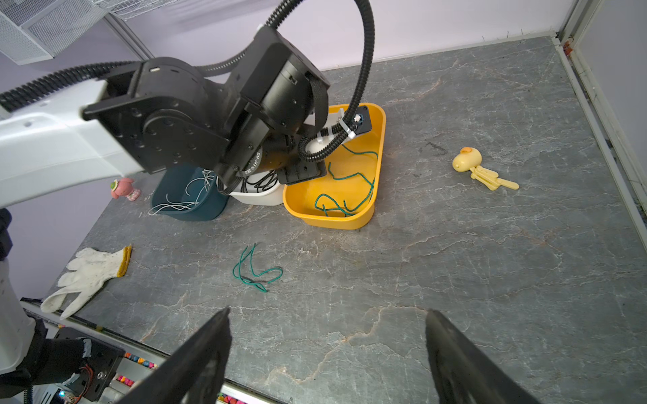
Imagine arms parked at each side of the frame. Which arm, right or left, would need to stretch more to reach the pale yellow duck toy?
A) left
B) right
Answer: A
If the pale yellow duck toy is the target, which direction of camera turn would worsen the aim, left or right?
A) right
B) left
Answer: B
